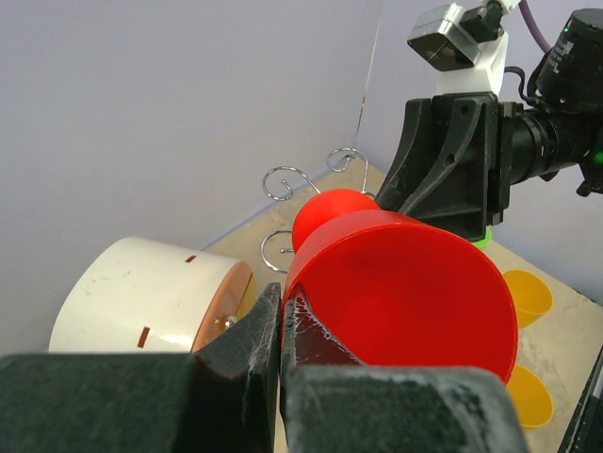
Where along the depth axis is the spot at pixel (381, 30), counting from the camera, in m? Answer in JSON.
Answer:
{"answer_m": 0.857}
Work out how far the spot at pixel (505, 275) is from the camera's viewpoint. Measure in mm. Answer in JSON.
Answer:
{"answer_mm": 609}
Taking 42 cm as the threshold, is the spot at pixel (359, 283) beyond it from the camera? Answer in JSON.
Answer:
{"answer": false}
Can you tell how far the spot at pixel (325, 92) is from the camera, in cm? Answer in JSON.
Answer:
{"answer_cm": 85.0}
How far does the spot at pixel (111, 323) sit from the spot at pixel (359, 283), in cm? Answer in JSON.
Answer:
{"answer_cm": 34.1}
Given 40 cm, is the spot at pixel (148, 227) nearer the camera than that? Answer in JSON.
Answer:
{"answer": false}
